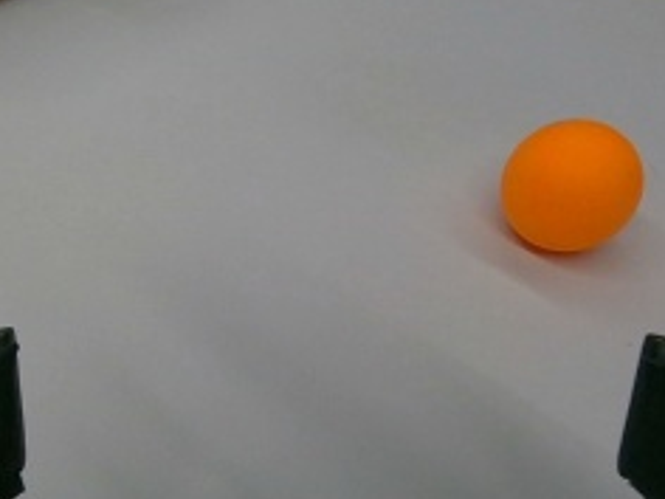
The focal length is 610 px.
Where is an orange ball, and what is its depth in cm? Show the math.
Location: (573, 181)
Edge pixels: (572, 122), (572, 252)
Span in pixels = 252 - 122 = 130 px
Actual span ≈ 3.9 cm
Depth = focal length × actual span / span in pixels = 610 × 3.9 / 130 = 18.3 cm
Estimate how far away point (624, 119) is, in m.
0.240
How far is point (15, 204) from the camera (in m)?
0.216
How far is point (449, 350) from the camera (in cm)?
17.3
